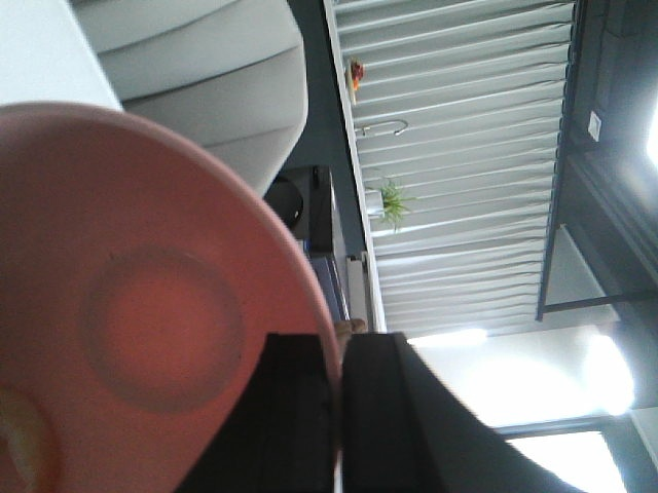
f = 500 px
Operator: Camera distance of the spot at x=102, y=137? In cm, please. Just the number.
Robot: 12.8
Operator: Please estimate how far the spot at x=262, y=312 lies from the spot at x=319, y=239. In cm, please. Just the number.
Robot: 172.6
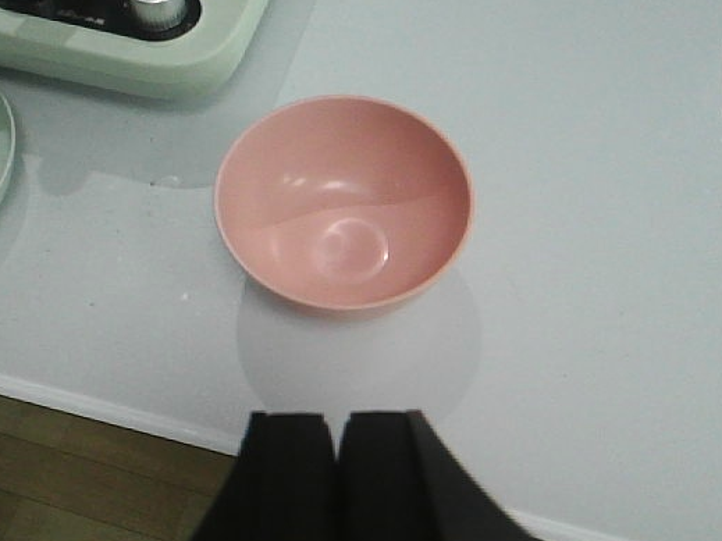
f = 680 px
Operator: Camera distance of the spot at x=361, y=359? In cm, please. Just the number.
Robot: 37.5
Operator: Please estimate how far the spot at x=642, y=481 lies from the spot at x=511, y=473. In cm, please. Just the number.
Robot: 6.5
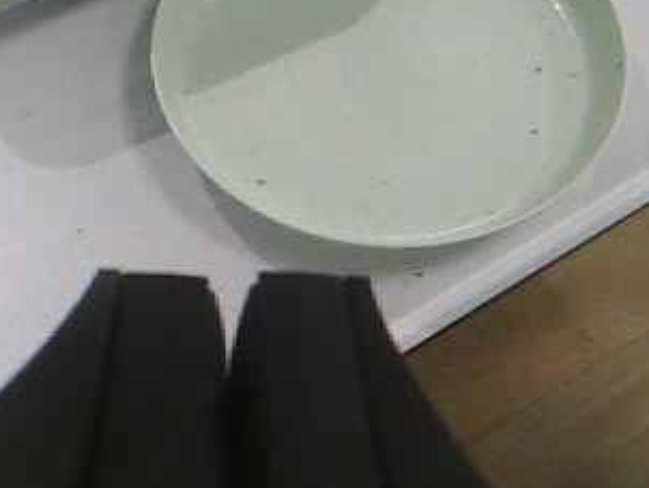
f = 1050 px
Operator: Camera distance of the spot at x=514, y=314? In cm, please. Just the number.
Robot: 122.5
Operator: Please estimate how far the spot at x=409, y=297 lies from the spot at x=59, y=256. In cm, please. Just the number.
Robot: 13.0
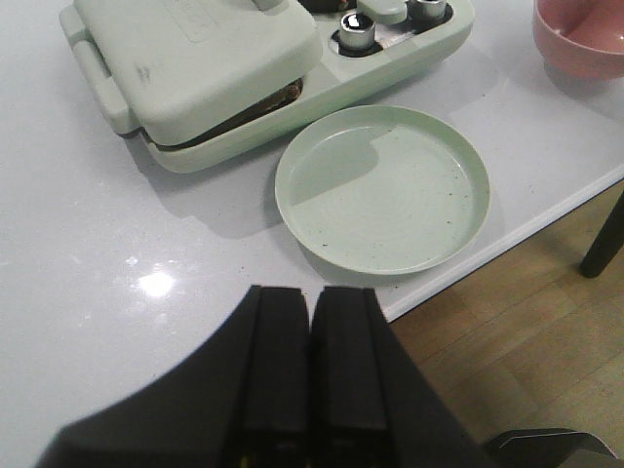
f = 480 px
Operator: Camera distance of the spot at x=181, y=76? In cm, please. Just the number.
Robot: 38.1
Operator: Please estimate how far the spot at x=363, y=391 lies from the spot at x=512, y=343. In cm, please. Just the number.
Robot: 117.5
